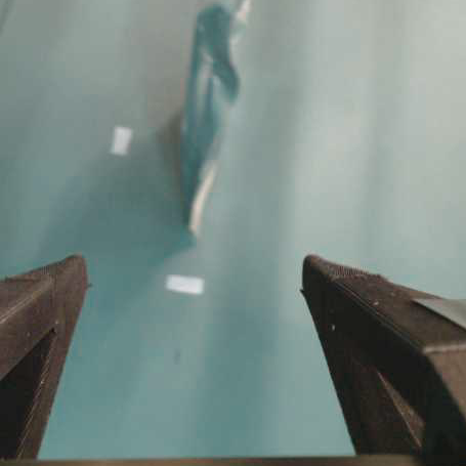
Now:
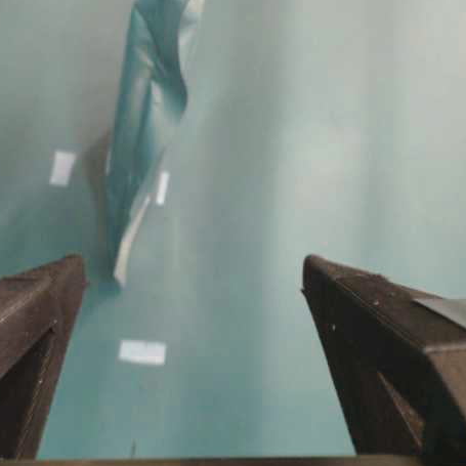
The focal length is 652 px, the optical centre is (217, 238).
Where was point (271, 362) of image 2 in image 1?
[292, 299]
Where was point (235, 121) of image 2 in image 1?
[266, 110]
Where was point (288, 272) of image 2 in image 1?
[307, 232]
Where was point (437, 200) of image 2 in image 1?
[430, 175]
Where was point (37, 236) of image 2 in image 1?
[113, 200]
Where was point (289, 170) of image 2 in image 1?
[310, 150]
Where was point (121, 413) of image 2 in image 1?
[178, 333]
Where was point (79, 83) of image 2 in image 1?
[142, 79]
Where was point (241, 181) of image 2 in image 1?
[271, 159]
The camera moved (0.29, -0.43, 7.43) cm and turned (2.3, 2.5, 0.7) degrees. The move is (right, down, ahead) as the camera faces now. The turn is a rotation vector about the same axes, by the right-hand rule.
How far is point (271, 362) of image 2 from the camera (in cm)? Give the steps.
Same point in image 1: (292, 299)
Lens distortion: small
With the camera's turn undone = (292, 299) rotated by (-2.3, -2.5, -0.7) degrees = (264, 324)
Parallax in y = 324 - 362 = -38 px
Pixels from centre = 324 - 238 = 86 px
Depth = (focal length · move down - pixels from centre · move ahead) / parallax = (652 · (-0.43) - 86 · 7.43) / (-38) = (-280.36 - 638.98) / (-38) = -919.34 / (-38) = 24.2 cm
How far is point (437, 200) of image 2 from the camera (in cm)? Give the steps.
Same point in image 1: (430, 175)
Lens distortion: small
With the camera's turn undone = (430, 175) rotated by (-2.3, -2.5, -0.7) degrees = (398, 200)
Parallax in x = 398 - 437 = -39 px
Pixels from centre = 398 - 217 = 181 px
Depth = (focal length · move right - pixels from centre · move ahead) / parallax = (652 · 0.29 - 181 · 7.43) / (-39) = (189.08 - 1344.83) / (-39) = -1155.75 / (-39) = 29.6 cm
